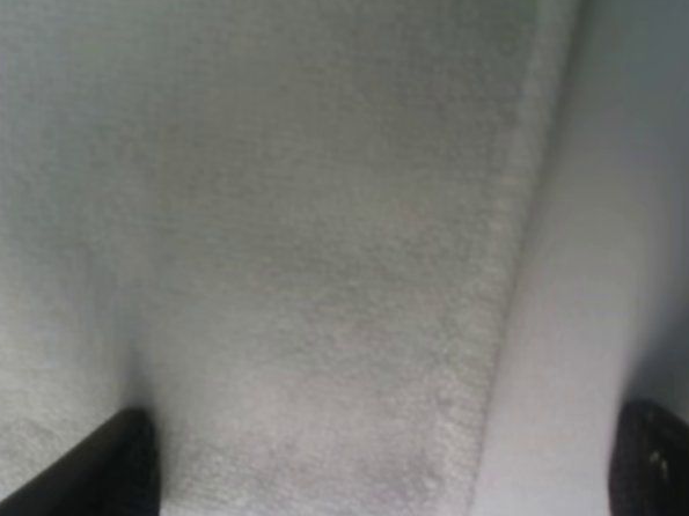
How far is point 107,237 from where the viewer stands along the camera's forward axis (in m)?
0.116

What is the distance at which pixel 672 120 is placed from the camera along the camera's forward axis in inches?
4.03

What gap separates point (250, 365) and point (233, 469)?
0.83 inches

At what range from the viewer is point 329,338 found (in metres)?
0.118

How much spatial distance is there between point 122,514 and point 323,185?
0.058 meters

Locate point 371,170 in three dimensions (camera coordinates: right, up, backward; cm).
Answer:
(0.4, 1.4, -10.9)

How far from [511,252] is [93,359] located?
2.87 inches

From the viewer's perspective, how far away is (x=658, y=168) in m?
0.105

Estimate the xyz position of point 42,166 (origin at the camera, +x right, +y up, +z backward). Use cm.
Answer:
(-4.8, 1.5, -11.3)

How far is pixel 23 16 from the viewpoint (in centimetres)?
10.6

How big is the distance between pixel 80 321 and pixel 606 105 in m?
0.091

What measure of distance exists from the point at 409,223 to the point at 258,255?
0.025 meters

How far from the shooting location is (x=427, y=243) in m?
0.111

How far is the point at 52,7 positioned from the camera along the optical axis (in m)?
0.105

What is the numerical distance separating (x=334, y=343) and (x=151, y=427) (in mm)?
34

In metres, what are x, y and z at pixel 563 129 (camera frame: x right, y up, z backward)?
(0.032, 0.019, -0.104)

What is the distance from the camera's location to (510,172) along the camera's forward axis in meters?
0.107

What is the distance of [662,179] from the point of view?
0.105m
